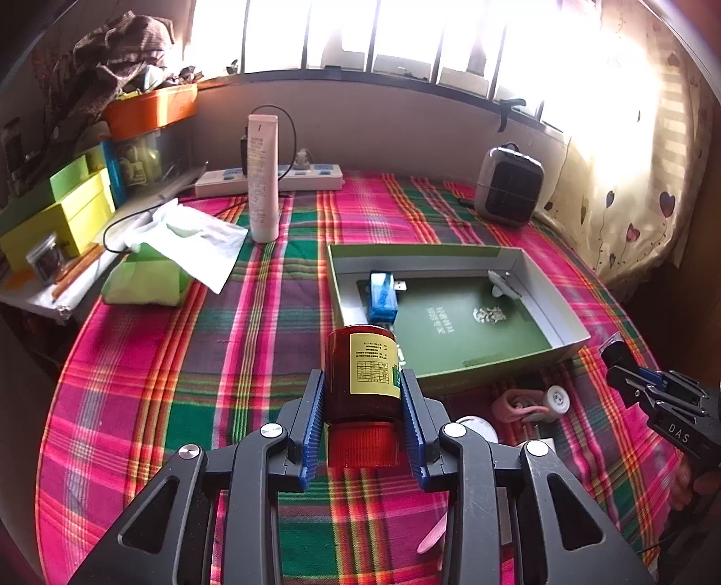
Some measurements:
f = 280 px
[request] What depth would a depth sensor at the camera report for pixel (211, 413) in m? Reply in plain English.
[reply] Looks like 0.162 m.
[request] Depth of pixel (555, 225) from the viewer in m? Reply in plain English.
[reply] I'd estimate 0.487 m.
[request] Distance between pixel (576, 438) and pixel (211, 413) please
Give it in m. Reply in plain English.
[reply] Approximately 0.295 m.
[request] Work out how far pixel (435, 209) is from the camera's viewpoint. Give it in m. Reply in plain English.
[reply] Roughly 0.437 m from the viewpoint.
